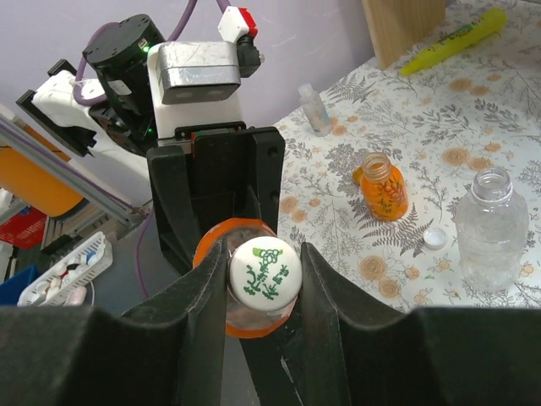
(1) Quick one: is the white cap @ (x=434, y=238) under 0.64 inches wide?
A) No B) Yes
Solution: A
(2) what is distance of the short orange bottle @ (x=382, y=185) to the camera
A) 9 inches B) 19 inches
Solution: B
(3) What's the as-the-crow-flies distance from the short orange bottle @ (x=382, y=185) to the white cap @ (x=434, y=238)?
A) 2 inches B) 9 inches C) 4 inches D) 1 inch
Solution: C
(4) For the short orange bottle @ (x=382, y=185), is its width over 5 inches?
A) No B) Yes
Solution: A
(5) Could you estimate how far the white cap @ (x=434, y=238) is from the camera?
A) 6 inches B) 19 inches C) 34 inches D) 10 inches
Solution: B
